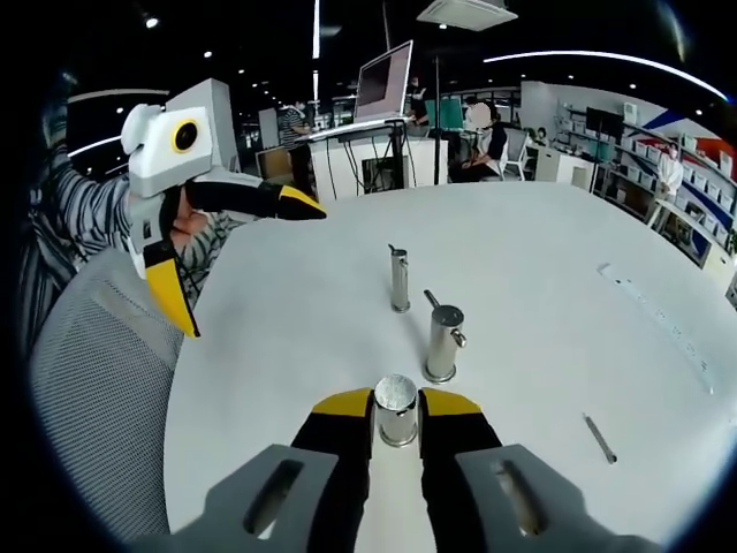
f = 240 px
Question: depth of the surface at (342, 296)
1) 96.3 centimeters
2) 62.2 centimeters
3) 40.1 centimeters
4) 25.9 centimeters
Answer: 4

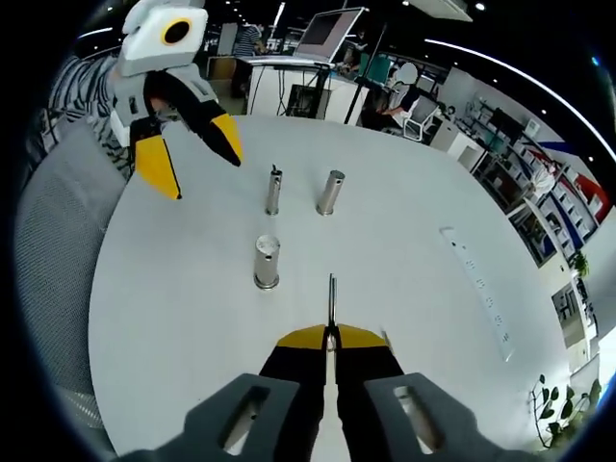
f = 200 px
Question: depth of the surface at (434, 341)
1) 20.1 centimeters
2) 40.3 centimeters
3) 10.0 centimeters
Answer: 1

